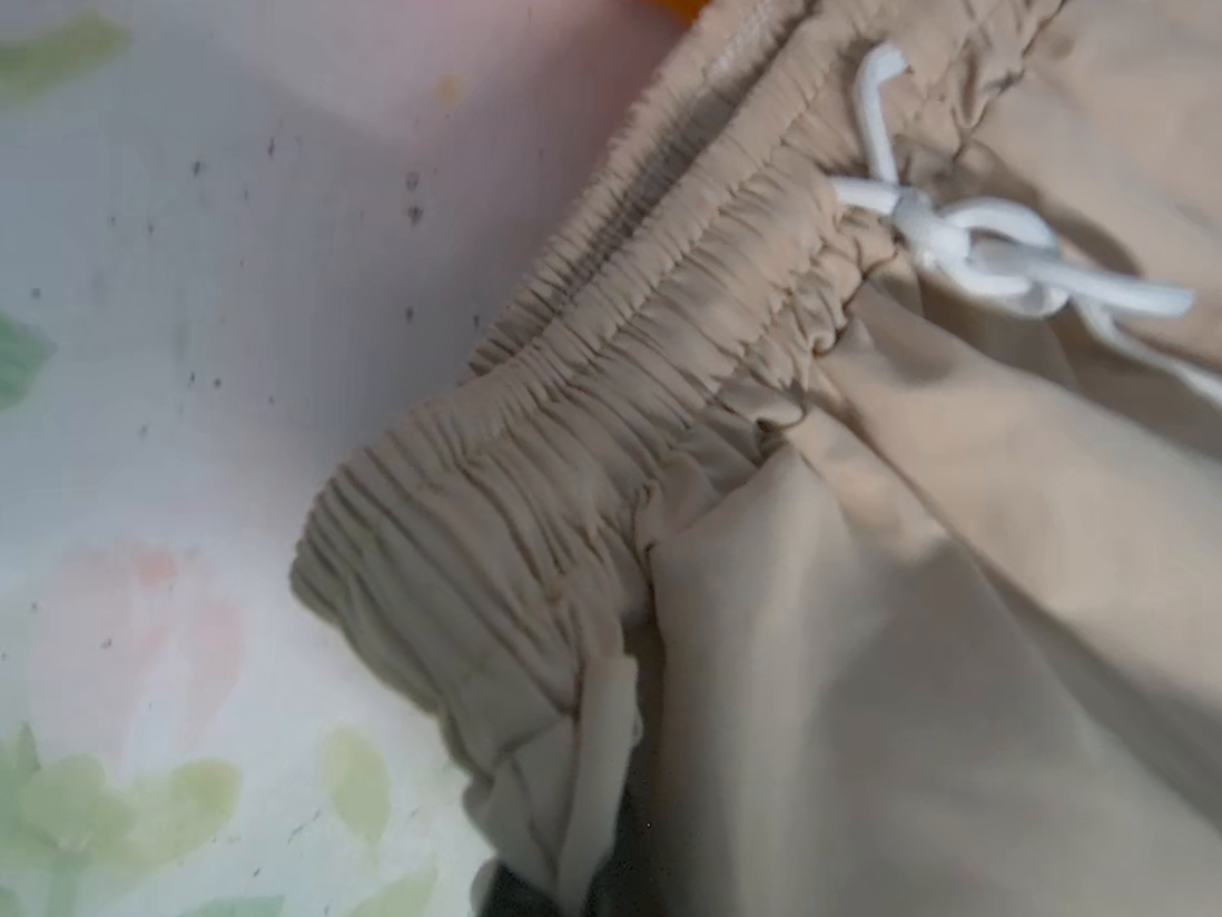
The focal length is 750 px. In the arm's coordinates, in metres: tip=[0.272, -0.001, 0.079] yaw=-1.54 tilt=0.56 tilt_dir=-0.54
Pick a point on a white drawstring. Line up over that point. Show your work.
White drawstring: at (986, 243)
Going straight down, the gripper lands at: (456, 618)
Gap right in the picture ≈ 0.107 m
Gap up in the picture ≈ 0.075 m
Picture right, in the arm's axes = (cos(yaw), sin(yaw)) = (cos(-1.54), sin(-1.54)) = (0.031, -1.000)
Picture up, in the arm's axes = (-sin(yaw), cos(yaw)) = (1.000, 0.031)
Move = gap right × picture right + gap up × picture up = 0.107 × (0.031, -1.000) + 0.075 × (1.000, 0.031) = (0.078, -0.105) m
New position = tip + move = (0.272, -0.001) + (0.078, -0.105) = (0.350, -0.106) m
Distance to move = √(0.078² + (-0.105)²) = 0.131 m
Lined up before the move (within 0.02 m)? 0.131 ≥ 0.02, so no
